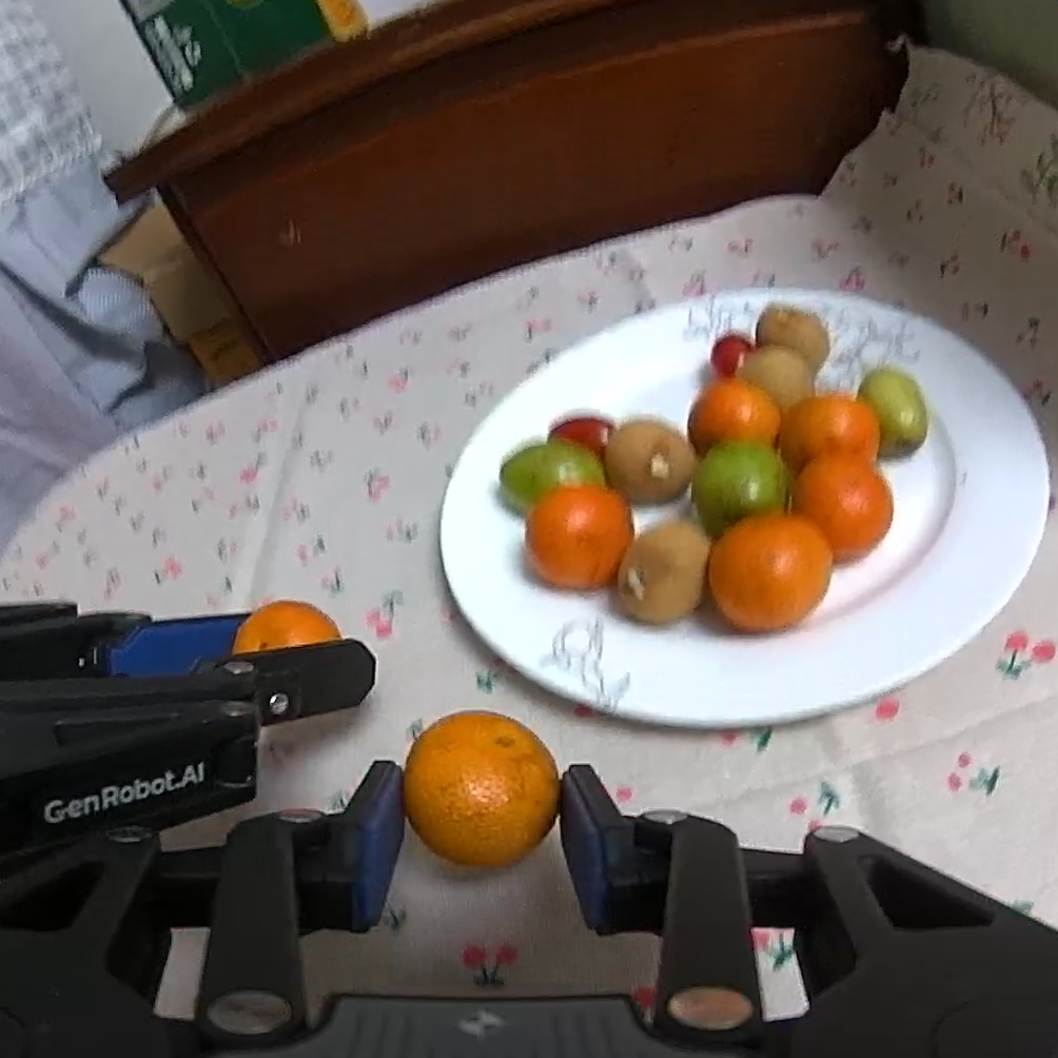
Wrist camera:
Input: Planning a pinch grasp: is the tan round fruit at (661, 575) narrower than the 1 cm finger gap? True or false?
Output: False.
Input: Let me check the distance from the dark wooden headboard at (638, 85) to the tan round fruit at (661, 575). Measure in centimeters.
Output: Looks like 29.9 cm.
